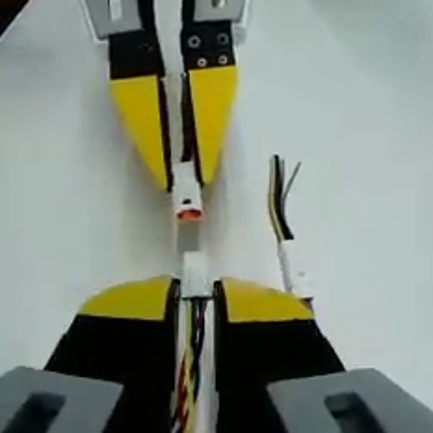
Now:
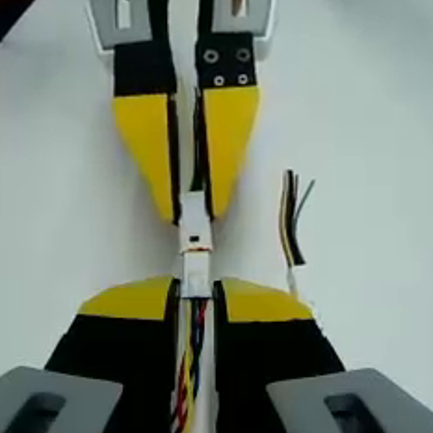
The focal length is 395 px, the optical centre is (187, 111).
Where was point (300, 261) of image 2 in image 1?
[289, 236]
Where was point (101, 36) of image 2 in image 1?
[96, 27]
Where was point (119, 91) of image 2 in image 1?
[114, 75]
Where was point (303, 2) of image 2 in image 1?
[287, 0]
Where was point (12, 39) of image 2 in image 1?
[6, 41]
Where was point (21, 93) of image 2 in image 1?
[17, 93]
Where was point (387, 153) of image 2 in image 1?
[372, 139]
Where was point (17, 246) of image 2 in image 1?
[21, 236]
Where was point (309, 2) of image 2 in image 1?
[293, 0]
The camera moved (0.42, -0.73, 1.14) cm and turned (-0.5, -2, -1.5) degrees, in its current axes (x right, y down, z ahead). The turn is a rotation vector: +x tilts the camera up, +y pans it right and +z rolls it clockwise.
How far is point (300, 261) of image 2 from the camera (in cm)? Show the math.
Same point in image 1: (289, 236)
Lens distortion: too large to triangulate
Estimated depth ≈ 17.7 cm
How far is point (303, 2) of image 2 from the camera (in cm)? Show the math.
Same point in image 1: (287, 0)
Lens distortion: too large to triangulate
Estimated depth ≈ 42.2 cm
